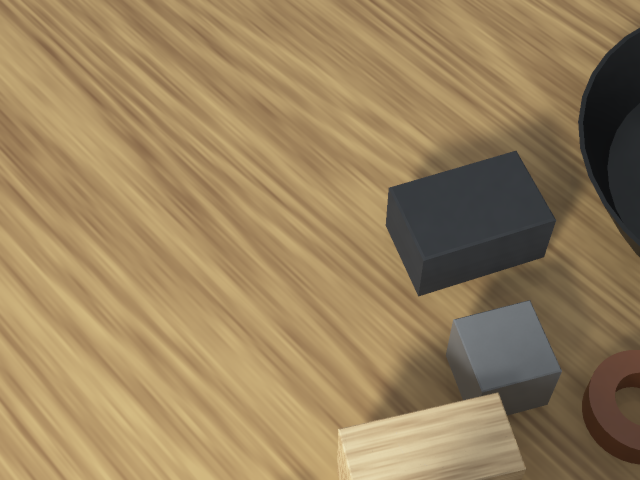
Any idea how far the block at column 504, row 357 is from the spot at pixel column 265, row 338? 14.2 cm
nearer the camera? the spot at pixel column 343, row 27 or the spot at pixel column 437, row 278 The spot at pixel column 437, row 278
Depth to the spot at pixel column 265, row 338, please. 60.0 cm
